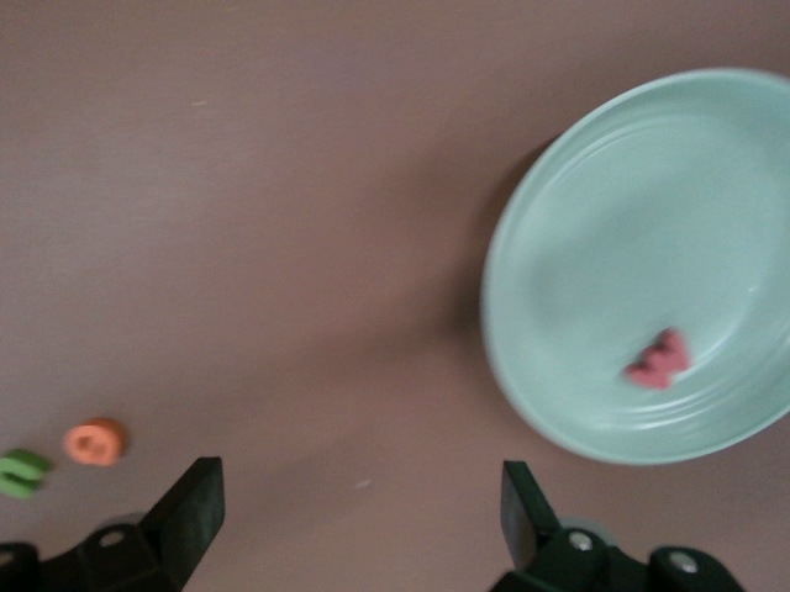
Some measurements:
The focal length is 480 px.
What about the pale mint-green round plate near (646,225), within 400 mm of the jaw tips?
yes
